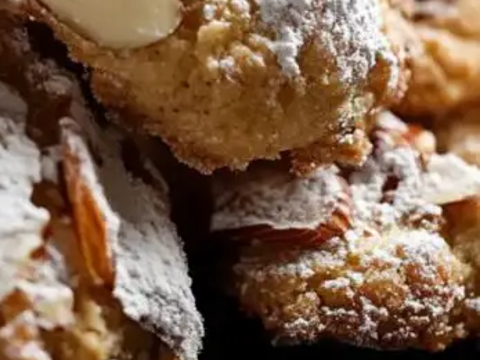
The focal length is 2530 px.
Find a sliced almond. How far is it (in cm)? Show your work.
Location: (87, 207)
Edges: (67, 121), (108, 285)
Apparent span = √((108 − 67)² + (285 − 121)²) = 169 px
Physical span ≈ 2.0 cm
Distance from the camera = focal length × physical span ÷ apparent span = 2530 × 2.0 ÷ 169 = 29.9 cm
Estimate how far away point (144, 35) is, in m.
0.297
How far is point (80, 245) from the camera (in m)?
0.296
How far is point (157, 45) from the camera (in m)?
0.298
